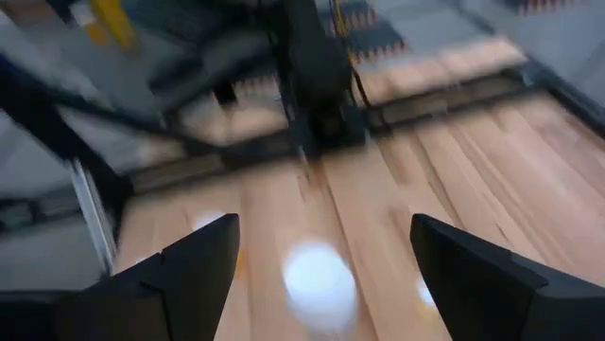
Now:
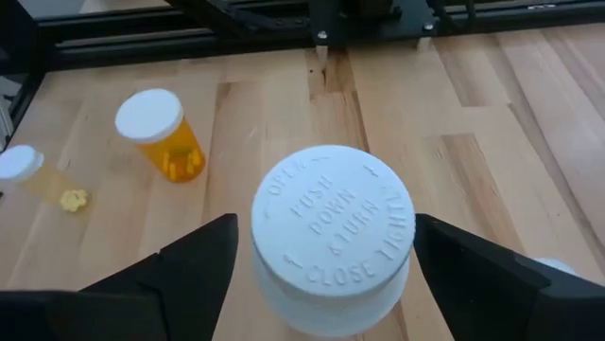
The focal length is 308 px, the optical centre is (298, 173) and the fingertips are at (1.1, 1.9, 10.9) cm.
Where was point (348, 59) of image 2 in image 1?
[322, 164]
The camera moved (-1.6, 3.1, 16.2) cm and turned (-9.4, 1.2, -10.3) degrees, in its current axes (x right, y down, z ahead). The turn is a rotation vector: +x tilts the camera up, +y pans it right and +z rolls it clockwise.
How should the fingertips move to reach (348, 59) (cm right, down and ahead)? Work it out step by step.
Same point in image 1: (322, 164)
Lens distortion: small
With the camera's turn undone = (322, 164) rotated by (9.4, -1.2, 10.3) degrees = (322, 117)
Parallax in y = 117 - 59 = 58 px
Pixels from centre = 117 - 173 = -56 px
Depth = (focal length × move down - pixels from centre × move ahead) / parallax = (308 × 3.1 - (-56) × 16.2) / 58 = (954.8 - (-907.2)) / 58 = 1862 / 58 = 32.1 cm
Right of the camera = (x - centre x) × depth / focal length = (348 - 298) × 32.1 / 308 = 5.2 cm
Down from the camera = (y - centre y) × depth / focal length = (59 - 173) × 32.1 / 308 = -11.9 cm
From the fingertips = (right, down, depth) - fingertips = (5.2, -11.9, 32.1) - (1.1, 1.9, 10.9) = (4.1, -13.8, 21.2) cm
Is that point where the fingertips would close? no
